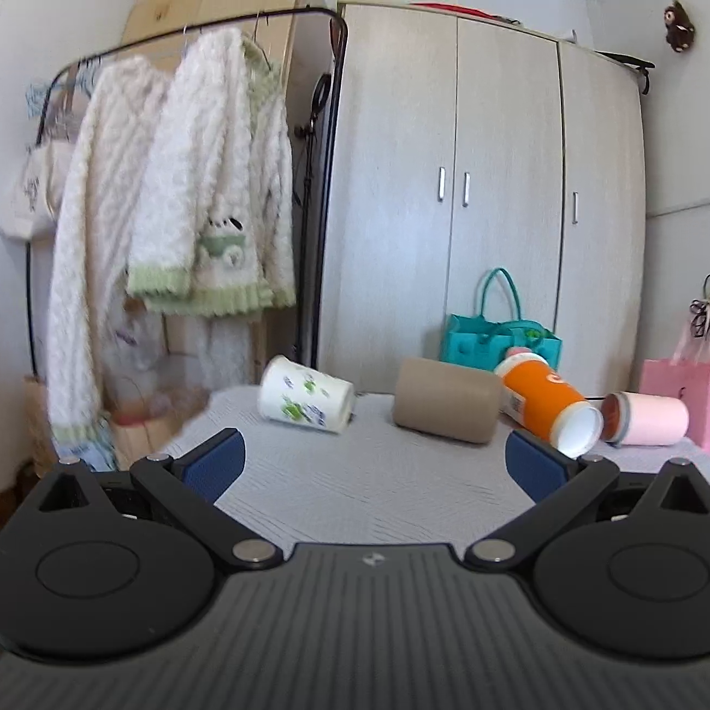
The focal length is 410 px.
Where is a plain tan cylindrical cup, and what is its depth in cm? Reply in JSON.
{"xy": [440, 397], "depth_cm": 38.8}
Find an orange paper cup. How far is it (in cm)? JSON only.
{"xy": [540, 400], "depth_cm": 40.1}
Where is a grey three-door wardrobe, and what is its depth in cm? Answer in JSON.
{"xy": [485, 144], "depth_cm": 104.1}
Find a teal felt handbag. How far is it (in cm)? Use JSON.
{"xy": [476, 343], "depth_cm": 92.1}
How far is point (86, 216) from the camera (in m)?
0.694
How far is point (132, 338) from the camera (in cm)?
111.9
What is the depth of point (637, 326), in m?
1.170
